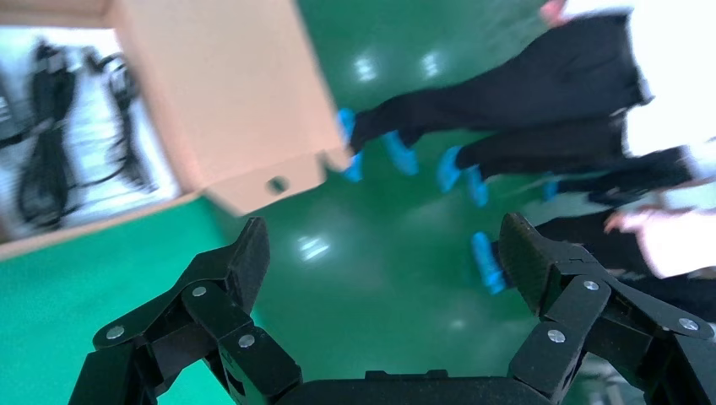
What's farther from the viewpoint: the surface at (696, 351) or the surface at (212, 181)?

surface at (212, 181)

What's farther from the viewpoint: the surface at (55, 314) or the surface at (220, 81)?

surface at (220, 81)

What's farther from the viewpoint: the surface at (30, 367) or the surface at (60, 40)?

surface at (60, 40)

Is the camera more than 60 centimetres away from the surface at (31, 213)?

No.

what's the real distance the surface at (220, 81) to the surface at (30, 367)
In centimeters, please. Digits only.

34.3

